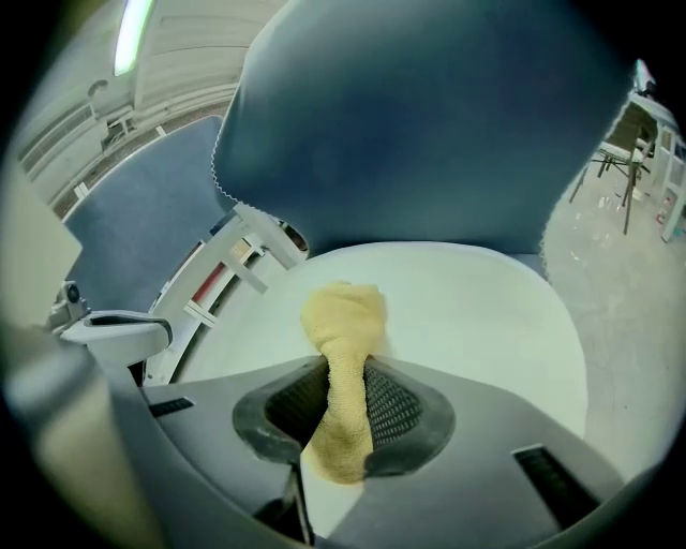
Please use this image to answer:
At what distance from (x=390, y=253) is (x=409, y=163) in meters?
0.104

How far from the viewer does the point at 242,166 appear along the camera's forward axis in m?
0.201

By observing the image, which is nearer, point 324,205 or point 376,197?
point 376,197

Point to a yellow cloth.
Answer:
[342, 354]

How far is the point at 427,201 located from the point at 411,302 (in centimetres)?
10.3

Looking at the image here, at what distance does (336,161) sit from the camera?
155 mm

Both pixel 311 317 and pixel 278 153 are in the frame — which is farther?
pixel 278 153

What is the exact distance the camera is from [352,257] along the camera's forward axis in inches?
8.82

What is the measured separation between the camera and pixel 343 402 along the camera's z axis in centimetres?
9.1

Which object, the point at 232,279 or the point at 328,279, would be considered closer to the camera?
the point at 328,279

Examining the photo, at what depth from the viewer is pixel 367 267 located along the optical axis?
0.202 metres

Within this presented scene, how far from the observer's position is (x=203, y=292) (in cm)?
154.6

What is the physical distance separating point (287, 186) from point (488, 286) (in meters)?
0.271

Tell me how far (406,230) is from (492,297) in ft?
0.385

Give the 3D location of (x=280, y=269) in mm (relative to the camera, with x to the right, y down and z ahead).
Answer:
(-630, -46, 1483)

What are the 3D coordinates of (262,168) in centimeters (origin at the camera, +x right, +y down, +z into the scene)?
(-12.4, -15.6, 19.8)

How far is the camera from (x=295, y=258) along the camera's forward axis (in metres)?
0.410

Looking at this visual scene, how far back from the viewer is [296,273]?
0.272 meters
